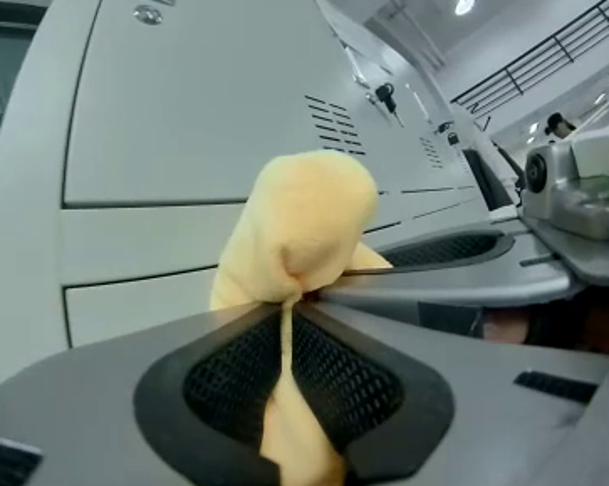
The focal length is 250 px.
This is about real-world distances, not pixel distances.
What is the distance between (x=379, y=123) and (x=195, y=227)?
28.7cm

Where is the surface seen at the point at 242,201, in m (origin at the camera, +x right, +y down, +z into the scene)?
(-0.034, -0.022, 0.137)

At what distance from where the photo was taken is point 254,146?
0.496ft

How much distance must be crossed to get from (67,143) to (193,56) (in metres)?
0.107

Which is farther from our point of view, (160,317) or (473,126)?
(473,126)

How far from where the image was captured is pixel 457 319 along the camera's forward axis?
3.00 inches

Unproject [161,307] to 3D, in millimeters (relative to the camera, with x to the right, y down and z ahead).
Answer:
(-58, 29, 98)

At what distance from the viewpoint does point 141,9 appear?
0.354ft

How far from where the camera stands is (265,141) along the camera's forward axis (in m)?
0.159

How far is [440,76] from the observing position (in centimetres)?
528.6

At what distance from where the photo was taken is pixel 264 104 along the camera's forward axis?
0.167 metres

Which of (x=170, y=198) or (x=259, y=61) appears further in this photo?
(x=259, y=61)

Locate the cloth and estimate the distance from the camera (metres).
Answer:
(297, 230), 0.099 metres

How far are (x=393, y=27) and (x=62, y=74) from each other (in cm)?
595.2

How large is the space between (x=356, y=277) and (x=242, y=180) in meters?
0.082

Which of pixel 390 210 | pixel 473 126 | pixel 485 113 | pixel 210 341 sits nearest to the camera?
pixel 210 341

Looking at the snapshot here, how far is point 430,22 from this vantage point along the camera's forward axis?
4040mm

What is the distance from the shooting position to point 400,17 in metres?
3.626
